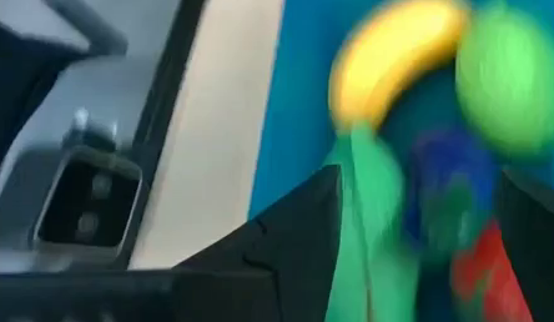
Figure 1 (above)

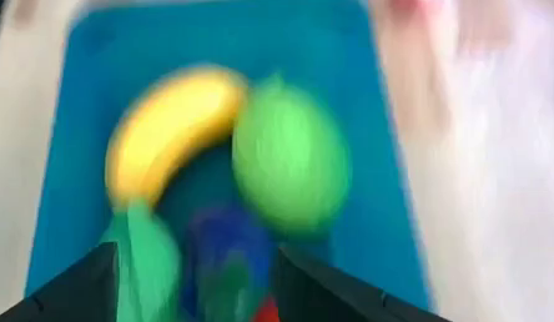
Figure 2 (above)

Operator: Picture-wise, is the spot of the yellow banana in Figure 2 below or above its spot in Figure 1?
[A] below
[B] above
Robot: A
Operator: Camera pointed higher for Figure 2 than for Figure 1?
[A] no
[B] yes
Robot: B
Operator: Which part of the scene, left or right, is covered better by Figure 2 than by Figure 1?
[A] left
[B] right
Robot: B
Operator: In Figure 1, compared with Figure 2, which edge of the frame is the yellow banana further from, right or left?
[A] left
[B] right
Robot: A
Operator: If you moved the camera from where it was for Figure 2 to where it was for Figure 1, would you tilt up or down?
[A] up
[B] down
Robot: B
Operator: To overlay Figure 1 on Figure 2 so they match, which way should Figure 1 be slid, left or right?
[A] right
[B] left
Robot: B
